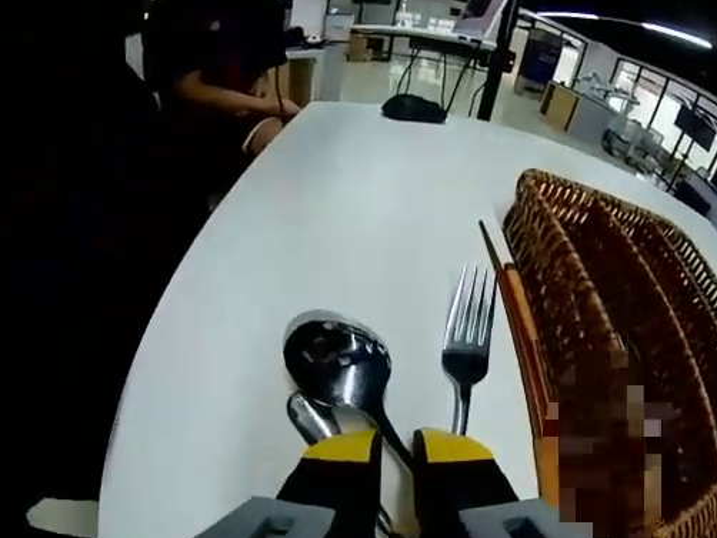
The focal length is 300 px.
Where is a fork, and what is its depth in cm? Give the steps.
Location: (466, 331)
Edges: (443, 347), (489, 352)
Size in pixels = √((489 − 443)² + (352 − 347)²) = 46 px
True size ≈ 2.7 cm
Distance = focal length × true size ÷ size in pixels = 300 × 2.7 ÷ 46 = 17.6 cm
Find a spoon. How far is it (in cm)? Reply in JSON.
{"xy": [339, 363], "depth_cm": 12.9}
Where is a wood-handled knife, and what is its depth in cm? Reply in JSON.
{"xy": [517, 337], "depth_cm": 16.9}
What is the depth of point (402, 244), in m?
0.214
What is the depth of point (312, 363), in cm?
12.8
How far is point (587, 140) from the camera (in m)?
3.782
